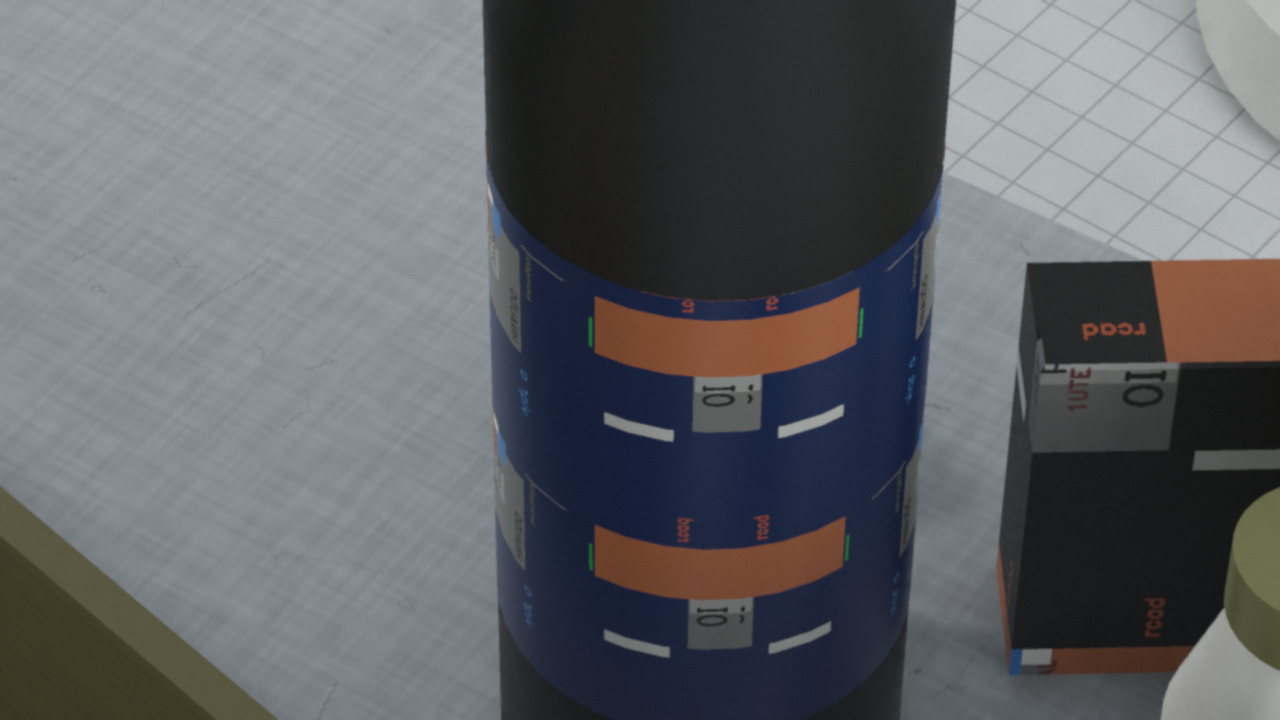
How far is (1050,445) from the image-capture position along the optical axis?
78.4cm

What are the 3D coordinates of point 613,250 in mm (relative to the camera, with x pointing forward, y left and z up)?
(688, 4, 17)

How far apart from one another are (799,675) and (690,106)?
0.456 feet

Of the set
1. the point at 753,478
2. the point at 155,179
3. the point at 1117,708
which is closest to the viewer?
the point at 753,478

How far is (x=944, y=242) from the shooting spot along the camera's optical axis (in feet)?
3.00

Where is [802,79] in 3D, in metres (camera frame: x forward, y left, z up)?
(0.663, -0.025, 0.043)

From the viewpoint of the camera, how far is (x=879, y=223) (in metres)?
0.69

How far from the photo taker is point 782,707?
76.8 centimetres

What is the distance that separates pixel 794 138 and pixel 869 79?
15 mm

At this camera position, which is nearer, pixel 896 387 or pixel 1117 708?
pixel 896 387

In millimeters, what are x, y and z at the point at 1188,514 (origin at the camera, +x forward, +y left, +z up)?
(799, -101, -28)

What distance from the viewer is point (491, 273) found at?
729 mm

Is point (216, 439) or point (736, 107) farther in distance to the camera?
point (216, 439)

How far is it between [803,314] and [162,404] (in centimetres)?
22.2

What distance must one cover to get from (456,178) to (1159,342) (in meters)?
0.20

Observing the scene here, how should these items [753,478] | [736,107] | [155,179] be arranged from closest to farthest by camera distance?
[736,107] → [753,478] → [155,179]

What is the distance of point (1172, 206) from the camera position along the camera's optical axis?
3.029 ft

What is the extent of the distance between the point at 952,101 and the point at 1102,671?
6.47 inches

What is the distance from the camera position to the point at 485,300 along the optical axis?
2.956 ft

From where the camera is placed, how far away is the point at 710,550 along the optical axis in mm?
734

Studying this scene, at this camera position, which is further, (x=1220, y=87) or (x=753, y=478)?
(x=1220, y=87)

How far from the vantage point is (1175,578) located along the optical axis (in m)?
0.81

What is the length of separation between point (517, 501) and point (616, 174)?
0.317ft
